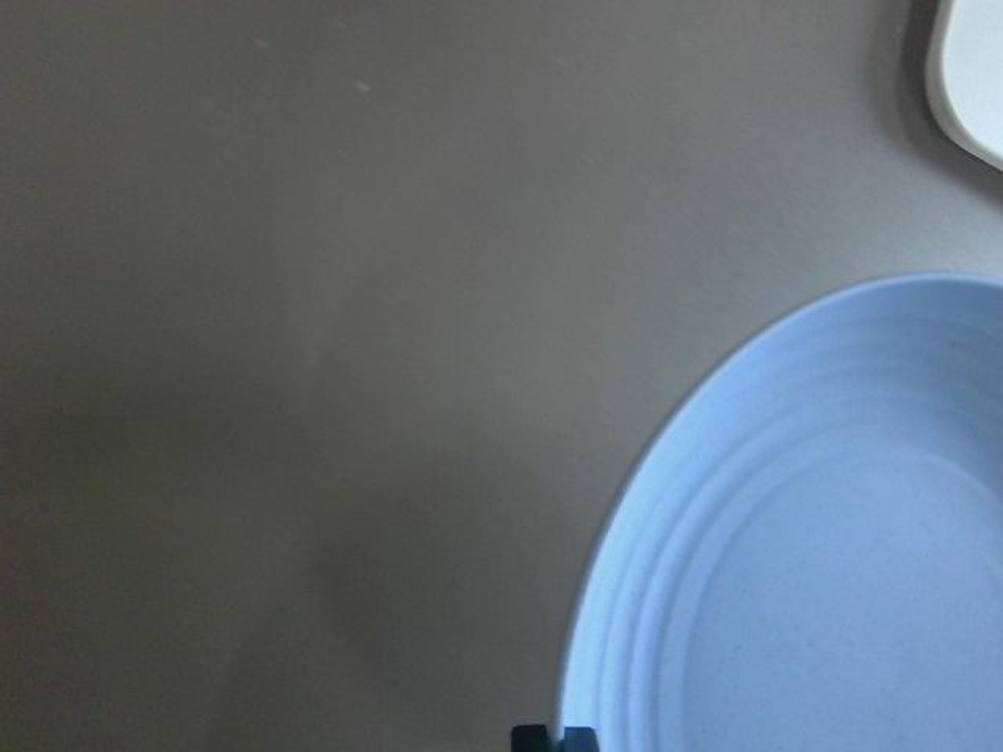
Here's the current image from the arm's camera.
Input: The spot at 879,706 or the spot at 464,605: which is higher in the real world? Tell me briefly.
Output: The spot at 879,706 is higher.
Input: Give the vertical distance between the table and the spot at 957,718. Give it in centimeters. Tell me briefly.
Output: It's 8.6 cm up.
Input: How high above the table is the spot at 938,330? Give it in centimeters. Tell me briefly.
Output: Its height is 9.7 cm.
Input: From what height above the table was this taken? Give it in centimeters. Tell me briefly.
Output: The camera is at 23.8 cm.
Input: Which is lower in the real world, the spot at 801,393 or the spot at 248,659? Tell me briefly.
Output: The spot at 248,659 is lower.
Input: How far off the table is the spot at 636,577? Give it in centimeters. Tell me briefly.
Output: Its height is 8.6 cm.
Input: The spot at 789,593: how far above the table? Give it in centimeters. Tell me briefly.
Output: It's 8.0 cm up.
